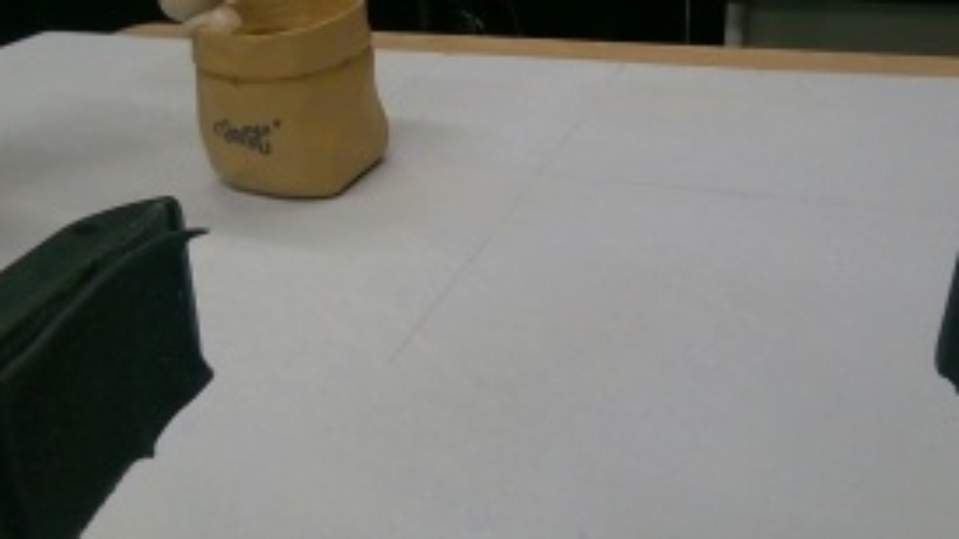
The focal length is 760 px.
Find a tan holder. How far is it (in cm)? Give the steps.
Position in the image: (288, 96)
Edge pixels: (197, 92), (376, 92)
Span in pixels = 376 − 197 = 179 px
Real span ≈ 7.6 cm
Depth = focal length × real span ÷ span in pixels = 760 × 7.6 ÷ 179 = 32.3 cm
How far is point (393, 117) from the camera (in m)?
0.41
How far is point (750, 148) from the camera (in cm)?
34.8
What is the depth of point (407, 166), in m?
0.36
